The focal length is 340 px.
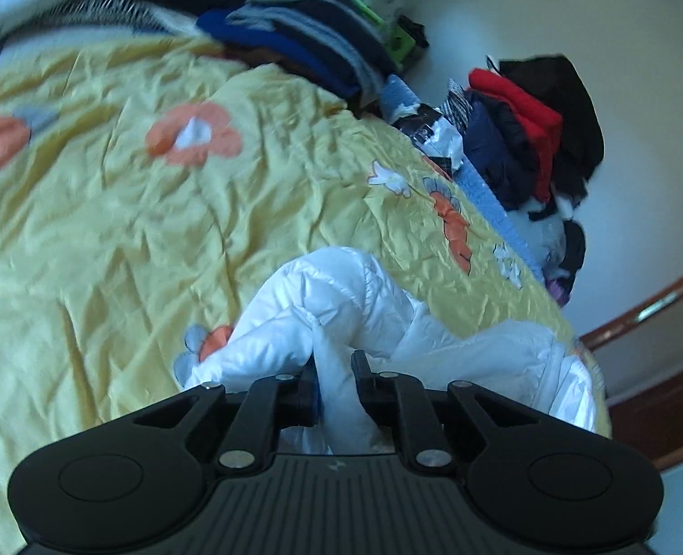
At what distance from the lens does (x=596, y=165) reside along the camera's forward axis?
55.19 inches

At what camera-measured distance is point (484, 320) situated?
42.3cm

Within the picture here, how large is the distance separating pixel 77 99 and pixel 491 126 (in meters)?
1.470

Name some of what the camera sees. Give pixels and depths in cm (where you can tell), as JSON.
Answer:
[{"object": "white puffy jacket", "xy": [340, 296]}, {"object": "yellow flowered quilt", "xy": [139, 215], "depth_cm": 18.9}]

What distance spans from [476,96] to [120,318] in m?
1.664

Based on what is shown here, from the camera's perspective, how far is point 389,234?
14.43 inches

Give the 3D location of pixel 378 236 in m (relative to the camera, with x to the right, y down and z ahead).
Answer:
(0.039, -0.043, 0.349)

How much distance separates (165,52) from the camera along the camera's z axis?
310 mm

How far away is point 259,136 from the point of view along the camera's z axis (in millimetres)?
288

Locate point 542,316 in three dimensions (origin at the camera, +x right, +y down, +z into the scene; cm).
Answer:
(41.1, 7.8, 60.1)

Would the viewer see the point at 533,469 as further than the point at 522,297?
No

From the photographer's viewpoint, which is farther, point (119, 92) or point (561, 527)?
point (119, 92)

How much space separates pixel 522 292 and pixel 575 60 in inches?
76.68

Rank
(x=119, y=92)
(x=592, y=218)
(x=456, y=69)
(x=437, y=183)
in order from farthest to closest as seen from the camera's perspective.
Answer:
(x=456, y=69) → (x=592, y=218) → (x=437, y=183) → (x=119, y=92)

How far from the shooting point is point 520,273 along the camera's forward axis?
62.0 cm

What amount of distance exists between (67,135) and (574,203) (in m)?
2.074

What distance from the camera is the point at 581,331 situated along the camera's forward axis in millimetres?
1876

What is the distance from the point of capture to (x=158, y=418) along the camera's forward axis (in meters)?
0.072
